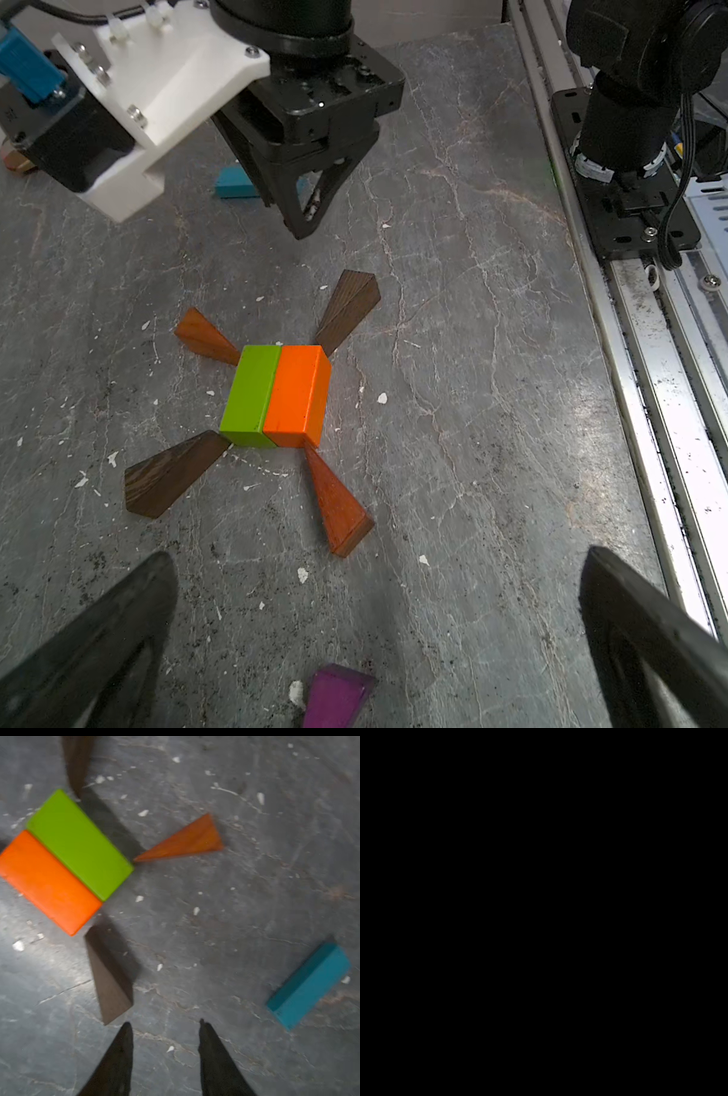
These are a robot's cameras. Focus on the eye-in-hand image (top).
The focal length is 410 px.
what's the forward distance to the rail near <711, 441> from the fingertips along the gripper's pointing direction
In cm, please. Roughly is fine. 13 cm
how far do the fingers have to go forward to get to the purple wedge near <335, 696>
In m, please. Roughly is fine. 0.04 m
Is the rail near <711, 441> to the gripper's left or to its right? Right
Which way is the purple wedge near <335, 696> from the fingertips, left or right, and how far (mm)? 20 mm left
